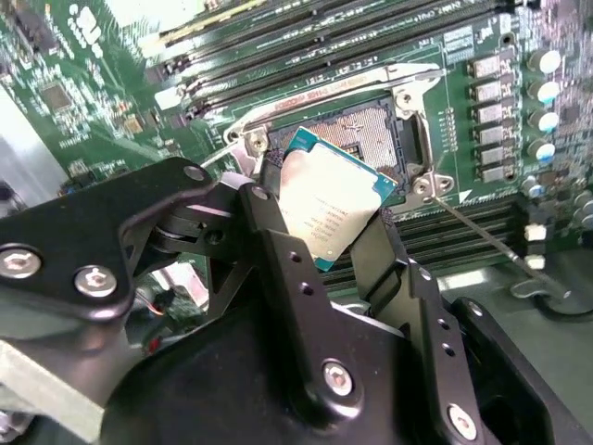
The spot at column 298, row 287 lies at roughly 3.0 inches from the camera.
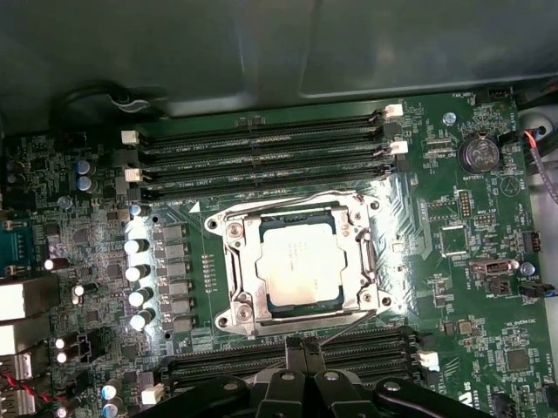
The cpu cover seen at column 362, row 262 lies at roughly 7.6 inches from the camera.
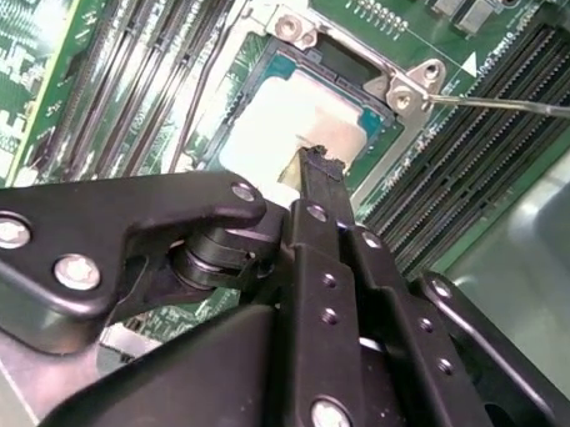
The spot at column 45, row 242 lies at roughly 2.8 inches from the camera.
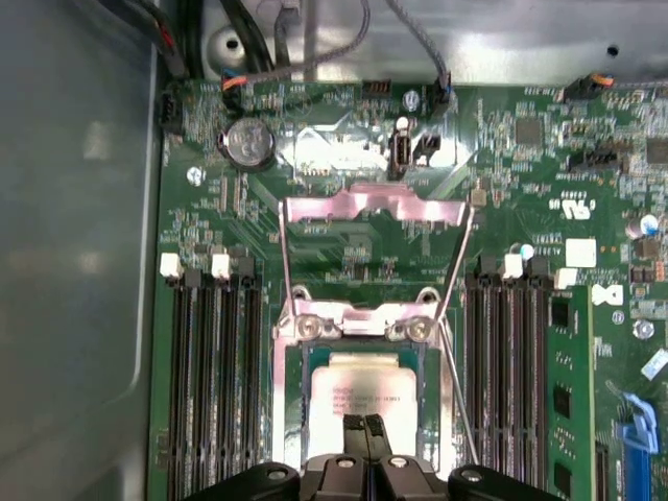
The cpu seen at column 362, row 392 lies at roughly 6.5 inches from the camera.
